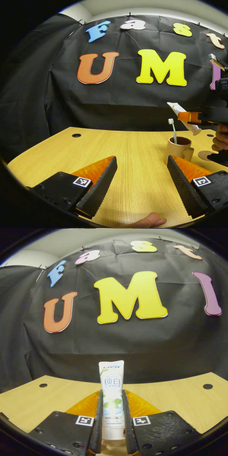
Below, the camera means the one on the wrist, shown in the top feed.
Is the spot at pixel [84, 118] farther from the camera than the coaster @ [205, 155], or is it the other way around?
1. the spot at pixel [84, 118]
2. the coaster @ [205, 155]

1

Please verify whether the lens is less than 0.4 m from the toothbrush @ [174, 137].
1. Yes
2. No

1

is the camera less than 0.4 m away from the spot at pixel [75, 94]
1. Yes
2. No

2

